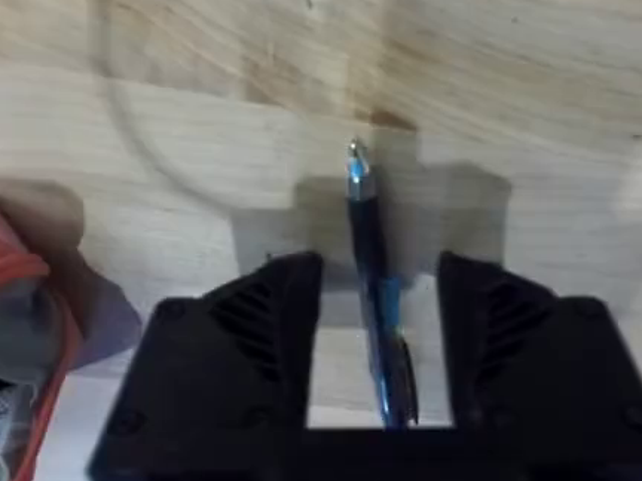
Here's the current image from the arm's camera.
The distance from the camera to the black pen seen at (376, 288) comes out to 8.0 in.
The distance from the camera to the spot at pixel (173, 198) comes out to 7.8 in.
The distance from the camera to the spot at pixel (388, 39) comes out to 6.4 in.
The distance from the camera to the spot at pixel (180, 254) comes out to 8.3 in.
